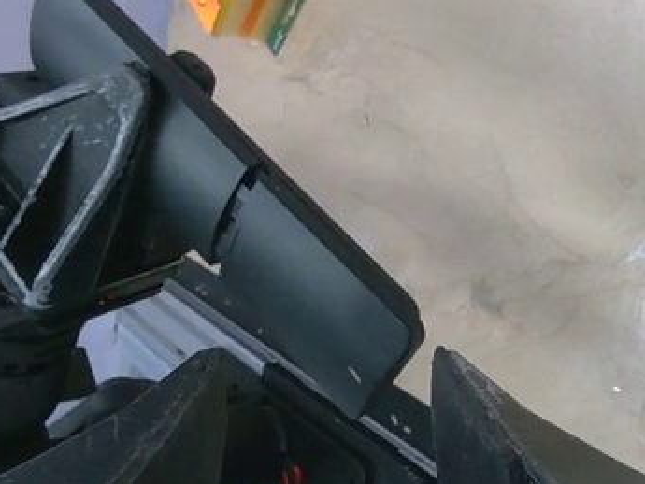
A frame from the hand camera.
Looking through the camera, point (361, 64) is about 17.5 inches away.
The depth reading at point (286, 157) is 20.0 inches.
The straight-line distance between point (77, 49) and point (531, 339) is 9.4 inches.
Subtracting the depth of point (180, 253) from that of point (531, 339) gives 3.7 inches.
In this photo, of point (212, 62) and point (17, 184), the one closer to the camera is point (17, 184).
